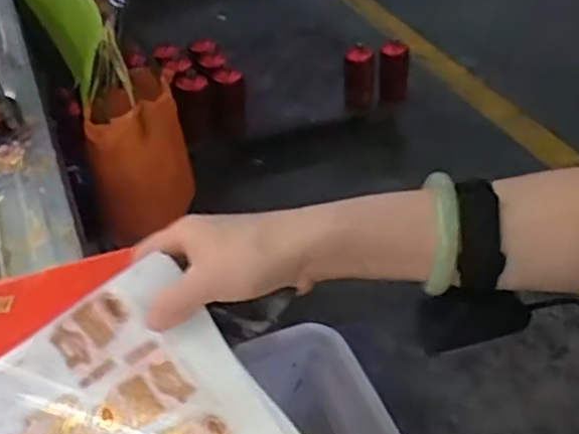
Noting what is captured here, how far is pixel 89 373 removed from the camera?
49.4 cm

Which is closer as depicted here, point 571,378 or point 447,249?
point 447,249

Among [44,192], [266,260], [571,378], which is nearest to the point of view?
[266,260]

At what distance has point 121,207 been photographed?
98.3cm

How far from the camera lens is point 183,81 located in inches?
72.11

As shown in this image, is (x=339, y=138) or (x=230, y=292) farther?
(x=339, y=138)

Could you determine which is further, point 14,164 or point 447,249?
point 14,164

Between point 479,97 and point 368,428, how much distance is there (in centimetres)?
156.6

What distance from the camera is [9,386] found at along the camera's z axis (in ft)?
1.64

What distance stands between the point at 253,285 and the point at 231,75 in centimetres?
153.6

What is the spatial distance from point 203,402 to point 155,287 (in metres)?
0.08

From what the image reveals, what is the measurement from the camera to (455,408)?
47.15 inches

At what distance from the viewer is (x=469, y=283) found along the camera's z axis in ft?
1.37

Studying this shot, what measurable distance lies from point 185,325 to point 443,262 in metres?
0.17

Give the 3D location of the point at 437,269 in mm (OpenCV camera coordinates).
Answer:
(90, 32, 412)

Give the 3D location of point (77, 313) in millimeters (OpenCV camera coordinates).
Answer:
(-146, 67, 480)

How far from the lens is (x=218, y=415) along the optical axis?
45.4cm

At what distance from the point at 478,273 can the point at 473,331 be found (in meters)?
0.05

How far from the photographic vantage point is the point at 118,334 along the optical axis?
46.7cm

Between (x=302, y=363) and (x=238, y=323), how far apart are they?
0.73m

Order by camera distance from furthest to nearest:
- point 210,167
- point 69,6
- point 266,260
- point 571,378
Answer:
point 210,167
point 571,378
point 69,6
point 266,260

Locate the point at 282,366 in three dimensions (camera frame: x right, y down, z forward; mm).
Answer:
(-12, 253, 1167)

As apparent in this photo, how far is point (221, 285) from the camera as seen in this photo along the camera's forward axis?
41.1 centimetres
